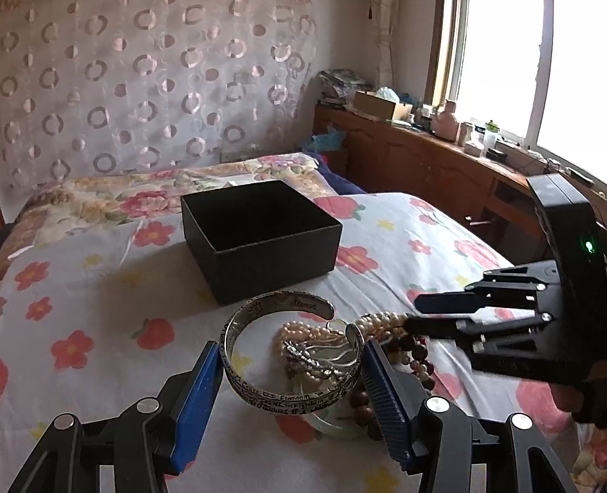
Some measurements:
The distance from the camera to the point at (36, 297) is 22.4 centimetres.
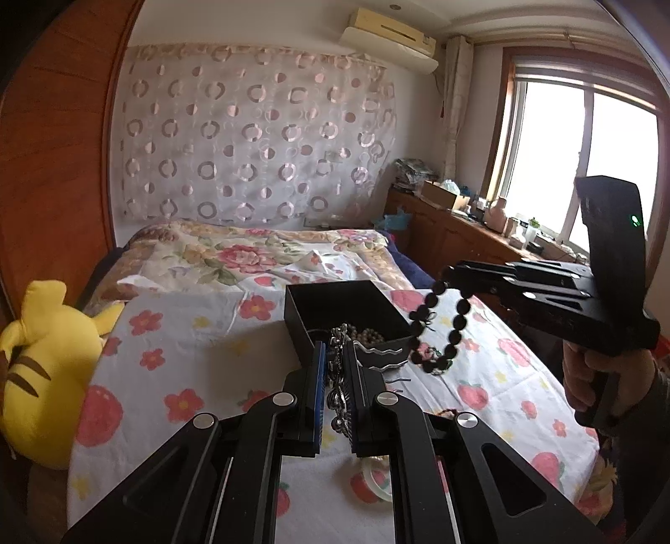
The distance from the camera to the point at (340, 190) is 211.4 centimetres.
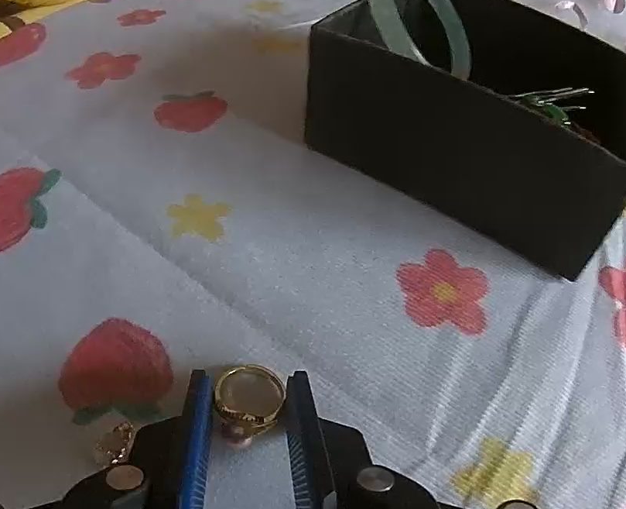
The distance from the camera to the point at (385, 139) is 17.7 centimetres.
